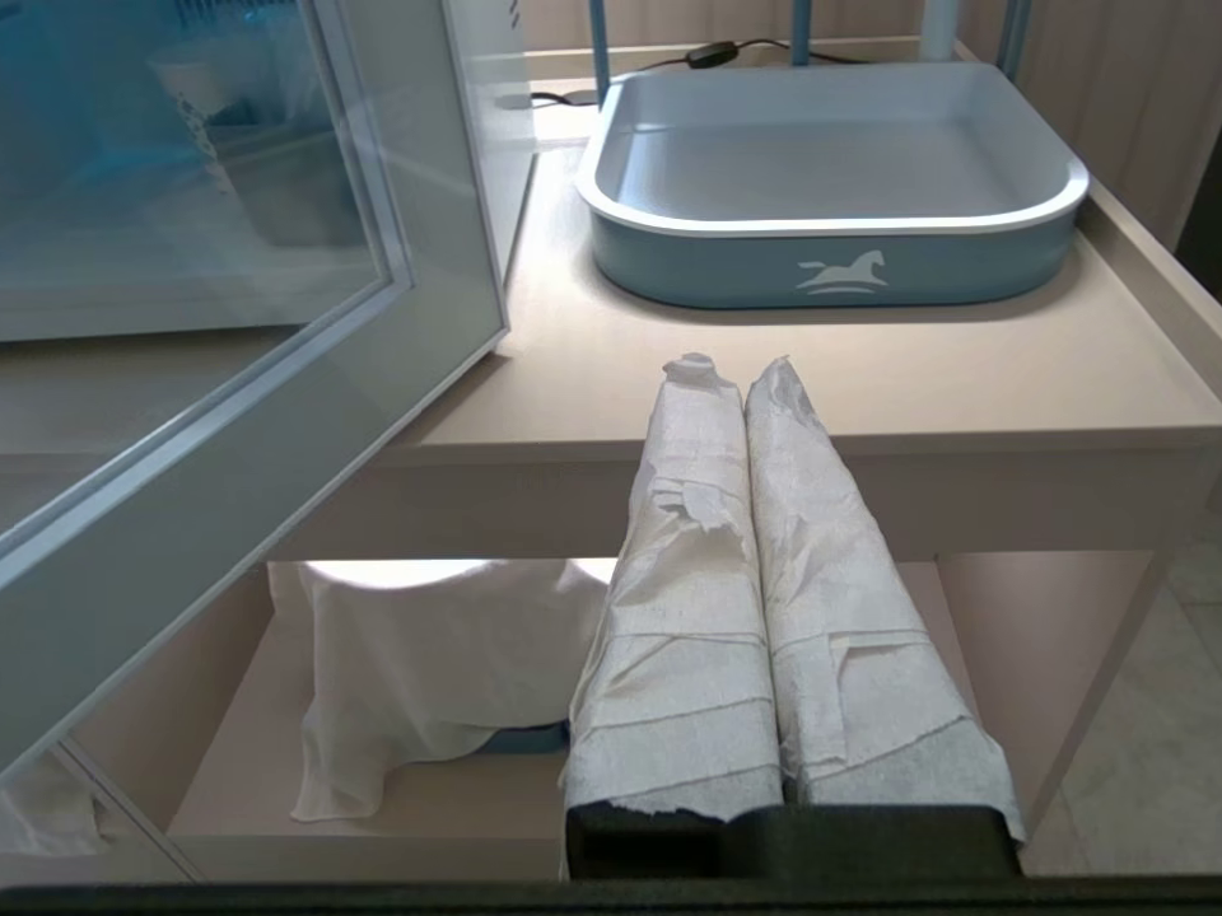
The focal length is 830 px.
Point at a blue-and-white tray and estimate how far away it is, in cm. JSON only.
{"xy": [826, 191], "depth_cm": 68.9}
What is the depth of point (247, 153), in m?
0.481
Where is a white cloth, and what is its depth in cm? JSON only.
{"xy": [424, 686], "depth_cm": 76.8}
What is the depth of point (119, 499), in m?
0.316
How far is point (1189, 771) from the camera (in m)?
1.218
